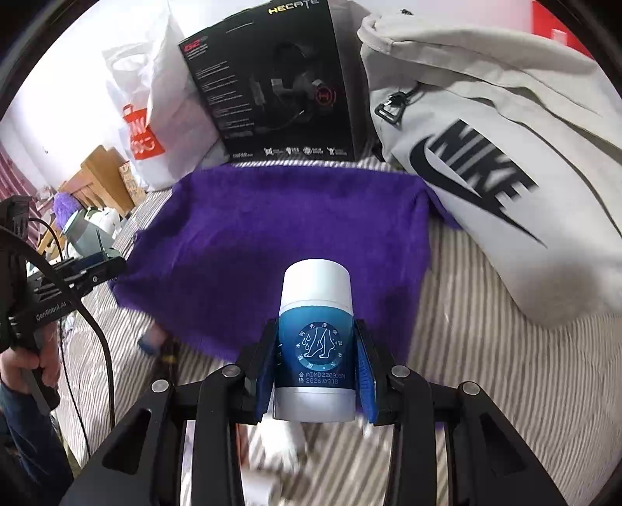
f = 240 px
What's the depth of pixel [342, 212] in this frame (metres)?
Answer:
0.243 m
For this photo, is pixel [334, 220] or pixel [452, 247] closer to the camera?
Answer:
Pixel [452, 247]
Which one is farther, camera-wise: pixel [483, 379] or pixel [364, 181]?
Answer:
Pixel [364, 181]
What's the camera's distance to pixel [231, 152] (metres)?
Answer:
0.345 m
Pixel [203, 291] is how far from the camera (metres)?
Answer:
0.230 m
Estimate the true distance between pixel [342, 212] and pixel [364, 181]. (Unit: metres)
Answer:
0.040 m
